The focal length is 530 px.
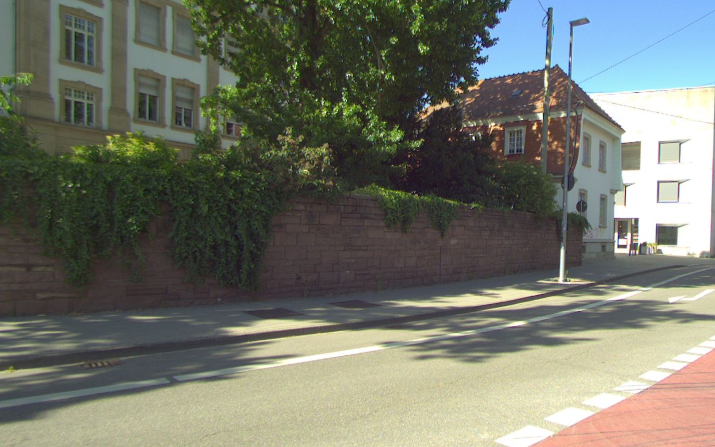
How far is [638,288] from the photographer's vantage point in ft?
52.1

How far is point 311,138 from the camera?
49.8ft

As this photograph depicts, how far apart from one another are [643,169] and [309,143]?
1571 inches

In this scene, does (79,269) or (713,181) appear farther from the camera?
(713,181)

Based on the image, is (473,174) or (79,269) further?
(473,174)

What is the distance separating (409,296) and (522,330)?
4047 mm

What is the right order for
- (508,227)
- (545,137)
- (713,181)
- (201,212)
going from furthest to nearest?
1. (713,181)
2. (545,137)
3. (508,227)
4. (201,212)

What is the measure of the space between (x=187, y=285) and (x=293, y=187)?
9.72 ft

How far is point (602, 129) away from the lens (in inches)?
1196

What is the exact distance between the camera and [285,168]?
11949 mm

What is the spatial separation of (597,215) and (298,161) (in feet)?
76.6

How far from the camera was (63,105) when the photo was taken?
2894 cm

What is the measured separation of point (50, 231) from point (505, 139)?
80.1 ft

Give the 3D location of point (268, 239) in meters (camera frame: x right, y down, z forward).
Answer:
(-1.80, 0.31, 11.05)

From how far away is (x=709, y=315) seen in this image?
408 inches

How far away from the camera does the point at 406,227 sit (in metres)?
14.5

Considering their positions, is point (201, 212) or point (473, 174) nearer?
point (201, 212)

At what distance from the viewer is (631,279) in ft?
64.1

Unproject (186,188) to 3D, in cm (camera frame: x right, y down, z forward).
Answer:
(-320, -63, 1043)

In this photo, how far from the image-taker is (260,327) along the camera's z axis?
28.6 feet

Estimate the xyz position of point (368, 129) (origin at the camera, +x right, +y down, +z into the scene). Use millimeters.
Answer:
(370, -2833, 16730)

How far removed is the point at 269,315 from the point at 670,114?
45265 millimetres

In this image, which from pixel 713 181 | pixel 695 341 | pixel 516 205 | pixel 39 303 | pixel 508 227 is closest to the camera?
pixel 695 341
